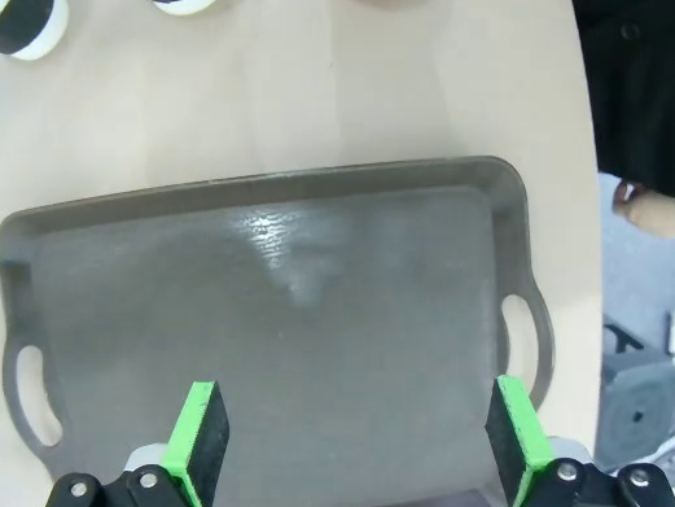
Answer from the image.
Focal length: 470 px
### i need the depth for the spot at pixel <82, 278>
0.315 meters

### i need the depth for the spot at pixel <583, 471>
0.083 meters

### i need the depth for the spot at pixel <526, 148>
0.330 meters

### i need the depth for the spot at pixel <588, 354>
0.353 meters

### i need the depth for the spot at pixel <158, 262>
0.318 meters

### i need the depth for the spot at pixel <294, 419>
0.338 meters

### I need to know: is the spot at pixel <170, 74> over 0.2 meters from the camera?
Yes

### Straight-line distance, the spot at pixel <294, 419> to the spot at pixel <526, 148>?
0.271 meters

